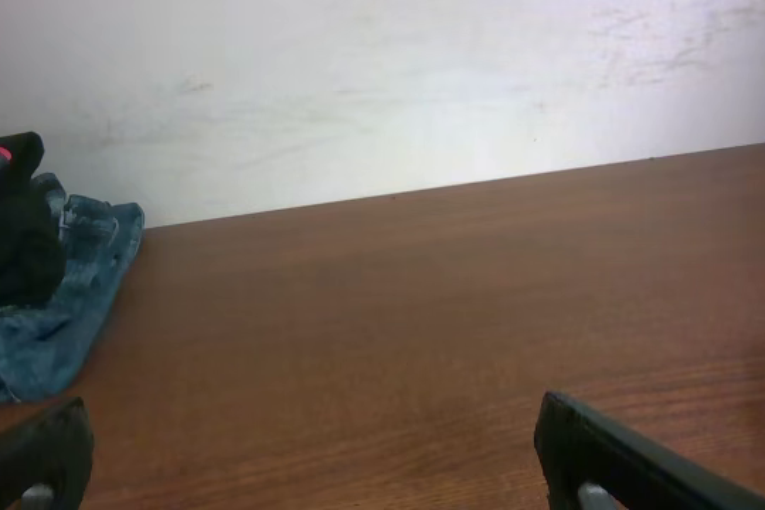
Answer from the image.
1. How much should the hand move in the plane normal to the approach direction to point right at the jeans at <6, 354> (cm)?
The gripper should go 22.7cm left and 13.7cm down.
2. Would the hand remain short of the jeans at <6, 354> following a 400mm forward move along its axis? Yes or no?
No
